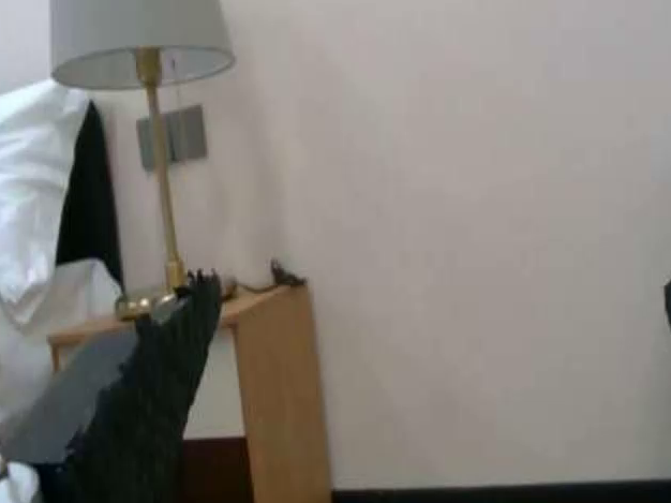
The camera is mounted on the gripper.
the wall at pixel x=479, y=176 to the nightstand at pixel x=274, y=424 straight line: 55.6 centimetres.
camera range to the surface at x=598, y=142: 98.5 centimetres.
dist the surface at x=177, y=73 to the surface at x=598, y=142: 84.4 centimetres.
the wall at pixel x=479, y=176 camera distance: 106.9 centimetres.
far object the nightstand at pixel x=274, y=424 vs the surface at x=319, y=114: The surface at x=319, y=114.
